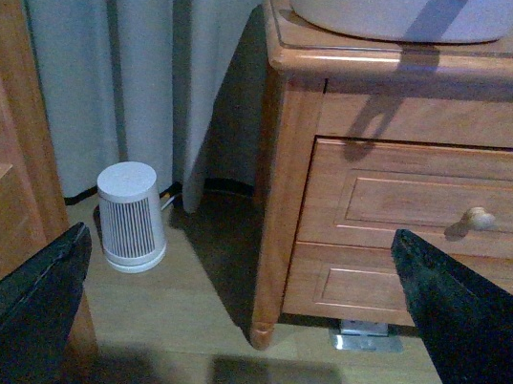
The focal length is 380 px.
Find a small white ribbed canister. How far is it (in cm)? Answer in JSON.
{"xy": [131, 217], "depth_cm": 73.2}
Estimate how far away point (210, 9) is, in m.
0.644
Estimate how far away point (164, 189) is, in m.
0.876
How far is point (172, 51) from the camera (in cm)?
74.3
